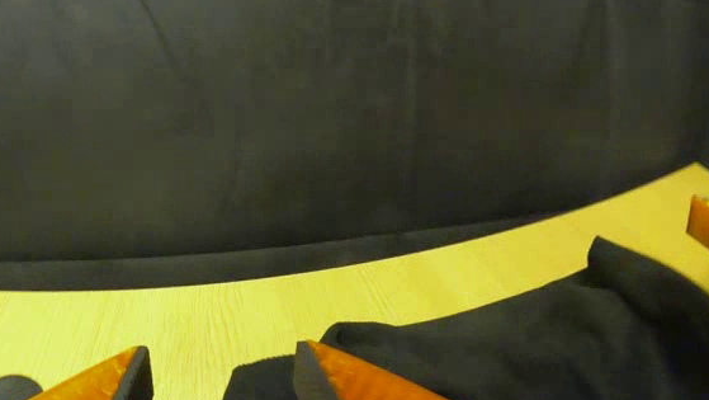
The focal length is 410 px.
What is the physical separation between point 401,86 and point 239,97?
15.0 centimetres

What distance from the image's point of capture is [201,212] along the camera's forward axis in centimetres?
35.4

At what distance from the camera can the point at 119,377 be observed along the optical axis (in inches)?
3.91

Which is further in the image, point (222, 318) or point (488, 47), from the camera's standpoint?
point (488, 47)

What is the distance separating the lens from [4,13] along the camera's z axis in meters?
0.189

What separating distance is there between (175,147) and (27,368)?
0.769 feet

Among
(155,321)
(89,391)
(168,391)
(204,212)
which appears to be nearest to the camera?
(89,391)

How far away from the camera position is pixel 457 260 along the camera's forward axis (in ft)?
1.260

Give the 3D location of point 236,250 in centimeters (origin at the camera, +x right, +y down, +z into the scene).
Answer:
(-11.9, 6.1, 40.0)

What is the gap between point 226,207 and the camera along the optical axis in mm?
362

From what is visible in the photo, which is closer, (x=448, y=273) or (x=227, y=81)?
(x=227, y=81)

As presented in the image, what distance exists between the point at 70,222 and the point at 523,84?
0.506 m

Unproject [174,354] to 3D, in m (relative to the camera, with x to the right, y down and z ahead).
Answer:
(-0.114, 0.125, 0.239)

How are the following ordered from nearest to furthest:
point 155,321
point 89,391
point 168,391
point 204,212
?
point 89,391 → point 168,391 → point 155,321 → point 204,212

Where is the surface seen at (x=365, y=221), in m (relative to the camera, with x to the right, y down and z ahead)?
(0.014, 0.027, 0.450)

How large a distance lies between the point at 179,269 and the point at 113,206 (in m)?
0.098

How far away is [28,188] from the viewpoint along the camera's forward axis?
0.869ft

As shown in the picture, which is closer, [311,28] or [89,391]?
[89,391]

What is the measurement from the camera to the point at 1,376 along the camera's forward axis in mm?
171

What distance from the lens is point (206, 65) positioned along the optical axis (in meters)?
0.277

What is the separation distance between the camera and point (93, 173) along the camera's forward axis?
0.285m

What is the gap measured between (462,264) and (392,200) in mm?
118

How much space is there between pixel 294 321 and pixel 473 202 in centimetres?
30.7
